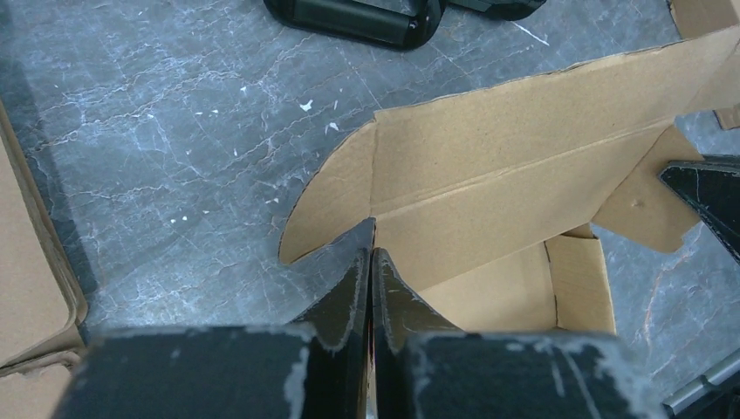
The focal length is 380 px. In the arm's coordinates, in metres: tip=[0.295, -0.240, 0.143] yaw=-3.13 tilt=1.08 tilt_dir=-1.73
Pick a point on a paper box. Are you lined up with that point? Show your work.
Paper box: at (42, 300)
Where the gripper would land if lowered straight down: (316, 265)
Offset right in the picture ≈ -0.151 m
Offset up in the picture ≈ -0.020 m
Picture right, in the arm's axes = (cos(yaw), sin(yaw)) = (cos(-3.13), sin(-3.13)) = (-1.000, -0.012)
Picture up, in the arm's axes = (-sin(yaw), cos(yaw)) = (0.012, -1.000)
Move = offset right × picture right + offset up × picture up = -0.151 × (-1.000, -0.012) + (-0.020) × (0.012, -1.000) = (0.151, 0.022) m
New position = tip + move = (0.295, -0.240) + (0.151, 0.022) = (0.446, -0.218) m
Length of the move = √(0.151² + 0.022²) = 0.153 m
Lined up (within 0.02 m)? 0.153 ≥ 0.02, so no
